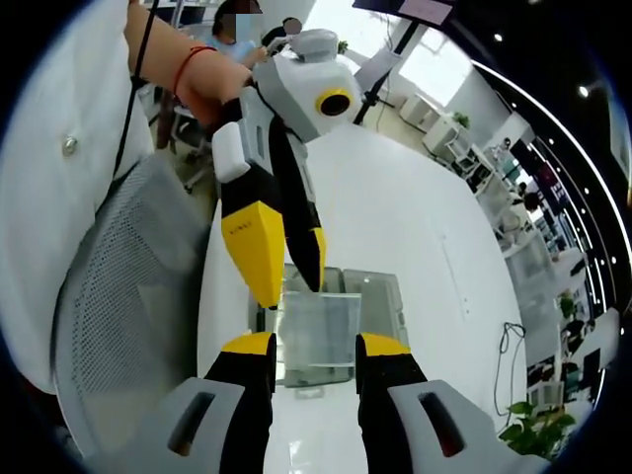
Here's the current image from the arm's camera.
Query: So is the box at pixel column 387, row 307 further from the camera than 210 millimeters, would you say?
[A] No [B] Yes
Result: B
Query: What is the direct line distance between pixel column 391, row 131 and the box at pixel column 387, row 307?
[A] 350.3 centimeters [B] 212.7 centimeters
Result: A
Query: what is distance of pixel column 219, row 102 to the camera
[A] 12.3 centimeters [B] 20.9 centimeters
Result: A
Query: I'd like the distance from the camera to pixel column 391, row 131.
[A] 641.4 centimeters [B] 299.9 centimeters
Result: B
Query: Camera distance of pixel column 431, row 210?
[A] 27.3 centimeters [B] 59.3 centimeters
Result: B
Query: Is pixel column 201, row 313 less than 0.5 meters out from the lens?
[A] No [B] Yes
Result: B
